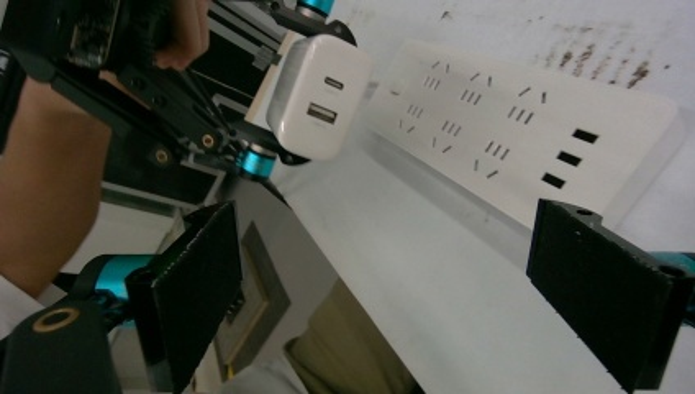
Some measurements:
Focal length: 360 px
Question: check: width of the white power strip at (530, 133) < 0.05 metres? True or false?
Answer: False.

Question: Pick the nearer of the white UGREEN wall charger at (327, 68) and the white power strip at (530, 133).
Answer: white UGREEN wall charger

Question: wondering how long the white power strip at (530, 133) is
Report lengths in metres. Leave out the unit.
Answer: 0.212

